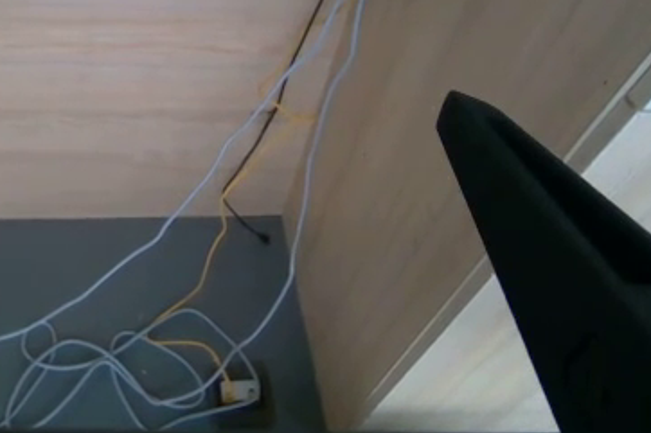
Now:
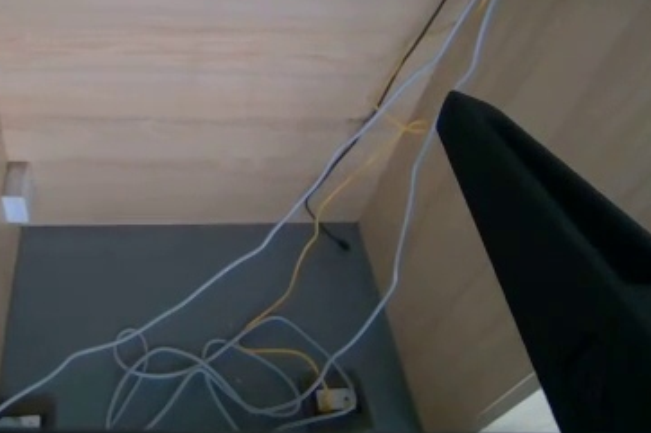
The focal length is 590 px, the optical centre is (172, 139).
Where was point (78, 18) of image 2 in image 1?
out of view
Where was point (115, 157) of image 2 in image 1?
[24, 149]
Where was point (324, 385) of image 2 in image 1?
[225, 376]
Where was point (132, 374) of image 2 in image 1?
[36, 366]
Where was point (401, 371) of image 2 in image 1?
[311, 363]
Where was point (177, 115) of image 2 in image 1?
[78, 107]
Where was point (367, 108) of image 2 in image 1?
[269, 98]
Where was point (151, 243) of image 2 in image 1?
[70, 236]
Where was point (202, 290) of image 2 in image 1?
[116, 282]
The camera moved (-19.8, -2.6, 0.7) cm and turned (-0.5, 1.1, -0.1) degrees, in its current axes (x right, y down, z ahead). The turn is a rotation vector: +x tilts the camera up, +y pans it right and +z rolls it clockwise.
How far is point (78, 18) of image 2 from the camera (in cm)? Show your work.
Same point in image 1: out of view, so can't triangulate
Estimated depth ≈ 88.3 cm
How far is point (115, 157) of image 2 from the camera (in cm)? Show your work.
Same point in image 1: (24, 149)
Lens distortion: small
With the camera's turn undone = (24, 149) rotated by (0.5, -1.1, 0.1) degrees = (12, 144)
Parallax in x = 12 − 115 = -103 px
Pixels from centre = 12 − 172 = -160 px
Depth = (focal length × move right − pixels from centre × move ahead) ÷ parallax = (590 × (-19.8) − (-160) × 0.7) ÷ (-103) = (-11682 − (-112)) ÷ (-103) = -11570 ÷ (-103) = 112.3 cm
